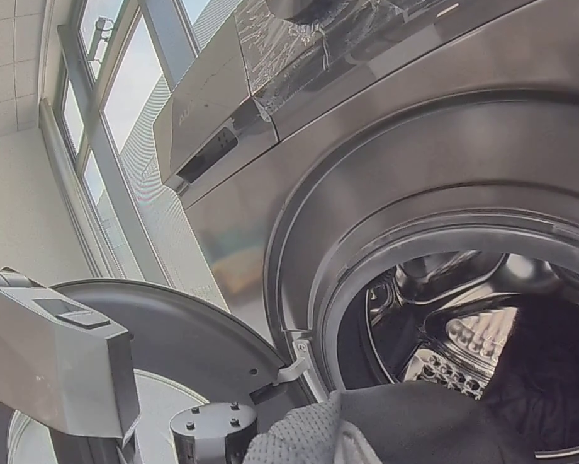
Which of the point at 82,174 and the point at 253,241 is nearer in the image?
the point at 253,241

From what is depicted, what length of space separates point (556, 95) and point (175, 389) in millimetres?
383

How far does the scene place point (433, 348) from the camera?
547 mm

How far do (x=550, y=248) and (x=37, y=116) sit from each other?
4.79 metres

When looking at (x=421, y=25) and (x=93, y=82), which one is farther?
(x=93, y=82)

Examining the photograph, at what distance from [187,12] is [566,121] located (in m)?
1.65

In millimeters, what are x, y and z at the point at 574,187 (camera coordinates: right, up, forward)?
(142, 24, 129)

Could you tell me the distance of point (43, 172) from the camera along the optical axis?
10.901 ft

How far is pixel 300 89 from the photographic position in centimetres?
21.3

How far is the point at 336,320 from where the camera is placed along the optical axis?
284 mm

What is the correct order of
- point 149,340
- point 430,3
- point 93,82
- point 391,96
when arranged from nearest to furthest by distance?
point 430,3 → point 391,96 → point 149,340 → point 93,82

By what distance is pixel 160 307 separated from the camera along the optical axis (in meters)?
0.31

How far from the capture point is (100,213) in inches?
130.68

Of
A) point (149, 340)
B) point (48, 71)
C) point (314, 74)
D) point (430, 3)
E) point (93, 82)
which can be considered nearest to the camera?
point (430, 3)

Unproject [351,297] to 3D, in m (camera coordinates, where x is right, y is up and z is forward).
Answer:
(0.051, -0.053, 0.262)

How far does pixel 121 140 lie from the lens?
2.29 metres

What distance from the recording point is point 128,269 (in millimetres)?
3175

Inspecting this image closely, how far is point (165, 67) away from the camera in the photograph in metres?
1.29

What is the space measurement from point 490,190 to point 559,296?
372 mm

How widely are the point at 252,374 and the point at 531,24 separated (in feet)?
1.16

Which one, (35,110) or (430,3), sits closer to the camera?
(430,3)

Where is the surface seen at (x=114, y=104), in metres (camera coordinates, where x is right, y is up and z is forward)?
(-1.297, 0.940, 2.204)

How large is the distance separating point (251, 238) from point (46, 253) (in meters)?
3.88
